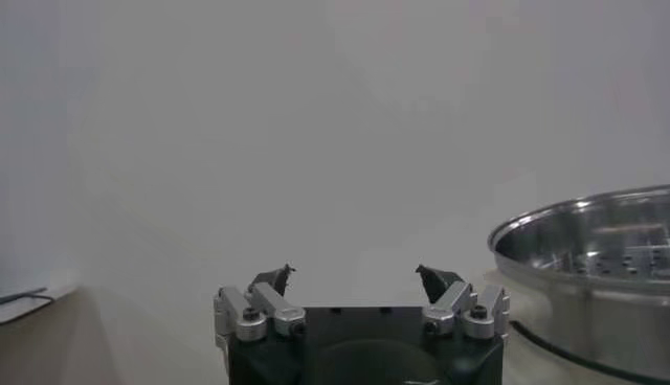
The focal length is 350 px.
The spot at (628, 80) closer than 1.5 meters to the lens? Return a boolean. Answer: true
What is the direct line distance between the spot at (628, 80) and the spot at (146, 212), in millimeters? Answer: 903 millimeters
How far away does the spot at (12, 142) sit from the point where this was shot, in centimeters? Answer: 58.8 centimeters
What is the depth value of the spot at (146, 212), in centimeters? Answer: 61.0 centimeters
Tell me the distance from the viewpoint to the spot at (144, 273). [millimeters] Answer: 626 millimeters
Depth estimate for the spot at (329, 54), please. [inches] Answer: 23.1 inches
